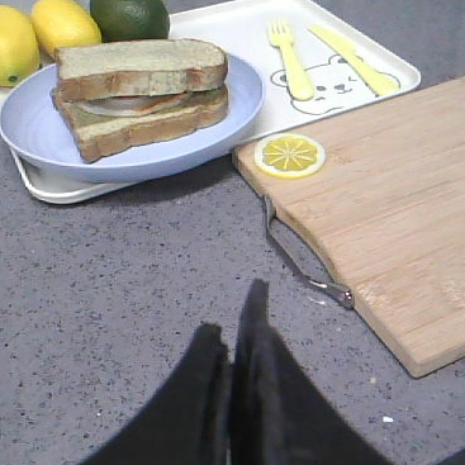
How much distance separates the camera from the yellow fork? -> around 67.7 centimeters
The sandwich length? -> around 14.8 centimeters
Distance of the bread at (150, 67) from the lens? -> around 48.7 centimeters
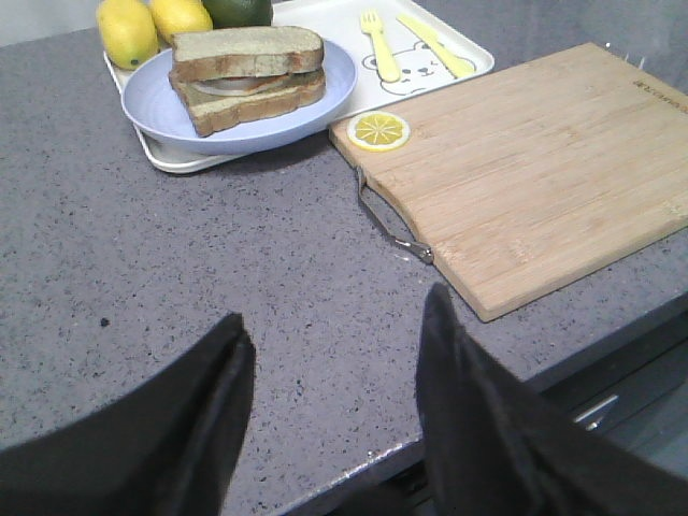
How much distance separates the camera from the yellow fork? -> around 65.3 centimeters
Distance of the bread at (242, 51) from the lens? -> around 47.0 centimeters
